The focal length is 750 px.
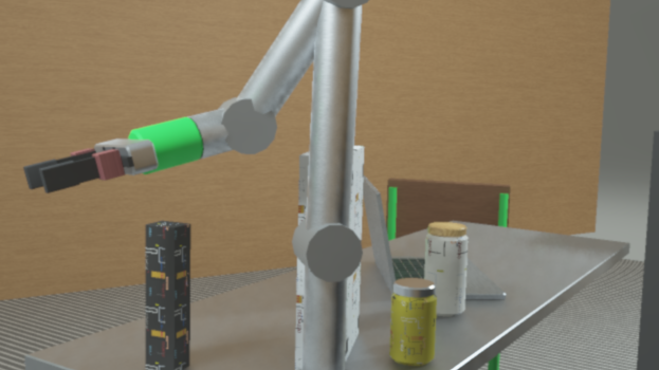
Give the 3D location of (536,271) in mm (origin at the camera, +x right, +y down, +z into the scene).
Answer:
(455, 190, 1636)

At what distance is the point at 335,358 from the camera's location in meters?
0.893

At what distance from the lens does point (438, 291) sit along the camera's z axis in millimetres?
1284

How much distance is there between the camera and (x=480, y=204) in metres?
2.538

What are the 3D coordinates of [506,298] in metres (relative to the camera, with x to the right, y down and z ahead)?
(0.334, 0.215, 1.411)

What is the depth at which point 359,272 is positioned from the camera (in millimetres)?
1166

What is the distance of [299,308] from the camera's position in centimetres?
99.7

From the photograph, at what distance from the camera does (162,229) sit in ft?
3.269

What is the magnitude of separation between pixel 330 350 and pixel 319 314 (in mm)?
45

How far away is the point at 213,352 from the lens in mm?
1099

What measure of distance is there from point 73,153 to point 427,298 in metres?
0.503

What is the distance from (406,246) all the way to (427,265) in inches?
22.34

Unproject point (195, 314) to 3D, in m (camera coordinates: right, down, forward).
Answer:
(-0.225, 0.218, 1.280)

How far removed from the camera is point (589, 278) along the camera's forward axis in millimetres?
1645

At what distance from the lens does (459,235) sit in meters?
1.276

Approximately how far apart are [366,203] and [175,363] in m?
0.700

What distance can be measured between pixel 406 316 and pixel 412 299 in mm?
25

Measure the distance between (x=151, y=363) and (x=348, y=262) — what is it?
33.9cm
